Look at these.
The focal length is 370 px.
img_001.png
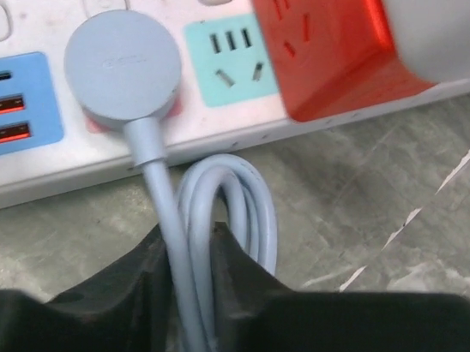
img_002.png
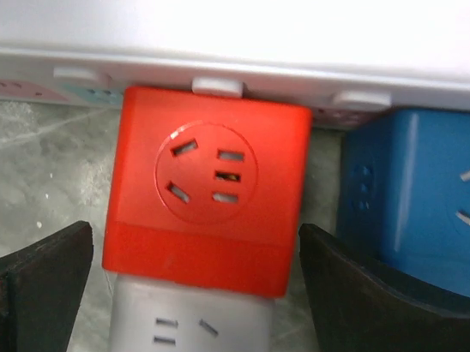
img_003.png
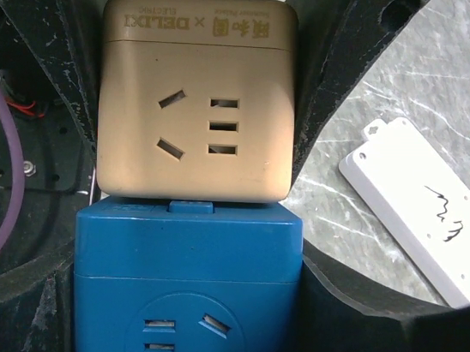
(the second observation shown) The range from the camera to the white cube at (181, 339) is 4.9 inches.
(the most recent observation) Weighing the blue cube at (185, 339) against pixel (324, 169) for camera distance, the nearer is the blue cube at (185, 339).
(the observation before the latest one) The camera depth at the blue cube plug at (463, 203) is 4.5 inches.
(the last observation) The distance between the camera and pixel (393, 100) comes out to 15.9 inches.
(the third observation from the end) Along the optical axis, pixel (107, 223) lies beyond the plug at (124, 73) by 1.4 inches.
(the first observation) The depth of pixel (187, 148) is 5.2 inches.
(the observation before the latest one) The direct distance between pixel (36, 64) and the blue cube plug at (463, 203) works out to 5.1 inches.
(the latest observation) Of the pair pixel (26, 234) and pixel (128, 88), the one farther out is pixel (26, 234).
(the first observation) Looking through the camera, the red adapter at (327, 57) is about 4.2 inches away.
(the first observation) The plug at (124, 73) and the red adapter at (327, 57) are 2.4 inches apart.
